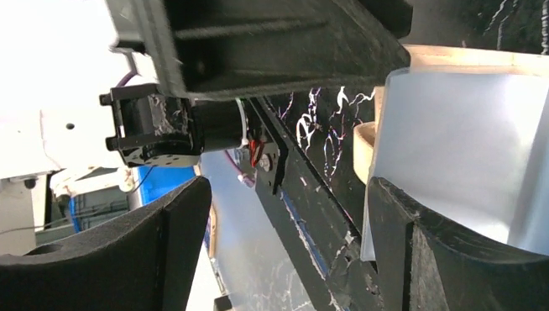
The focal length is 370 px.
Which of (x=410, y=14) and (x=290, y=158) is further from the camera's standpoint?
(x=290, y=158)

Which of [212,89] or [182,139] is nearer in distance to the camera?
[212,89]

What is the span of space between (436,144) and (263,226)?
0.36 metres

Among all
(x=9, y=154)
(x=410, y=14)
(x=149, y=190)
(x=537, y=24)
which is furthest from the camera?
(x=149, y=190)

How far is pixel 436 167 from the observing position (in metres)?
0.14

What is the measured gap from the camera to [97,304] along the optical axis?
2.83 inches

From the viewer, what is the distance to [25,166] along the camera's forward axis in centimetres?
36.2

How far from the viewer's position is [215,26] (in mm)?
117

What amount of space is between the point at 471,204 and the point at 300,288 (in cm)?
27.5

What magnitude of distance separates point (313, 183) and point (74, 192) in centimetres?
136.7

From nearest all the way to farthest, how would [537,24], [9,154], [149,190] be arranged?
[537,24], [9,154], [149,190]

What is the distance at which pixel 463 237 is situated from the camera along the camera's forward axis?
78mm

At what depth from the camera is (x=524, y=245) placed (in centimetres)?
13.2

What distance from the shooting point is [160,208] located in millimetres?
107

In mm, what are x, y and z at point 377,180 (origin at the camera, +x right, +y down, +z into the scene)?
(38, 9, 131)

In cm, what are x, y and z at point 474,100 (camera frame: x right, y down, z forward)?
(7.2, -2.0, 12.5)

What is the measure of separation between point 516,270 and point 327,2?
0.290 ft

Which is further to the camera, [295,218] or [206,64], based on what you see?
[295,218]

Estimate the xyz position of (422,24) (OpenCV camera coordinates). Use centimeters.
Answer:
(7.5, -6.6, 17.5)

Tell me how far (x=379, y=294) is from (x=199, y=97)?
0.655ft

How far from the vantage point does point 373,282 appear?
0.846 ft

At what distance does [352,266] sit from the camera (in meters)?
0.28

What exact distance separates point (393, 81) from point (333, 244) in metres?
0.21
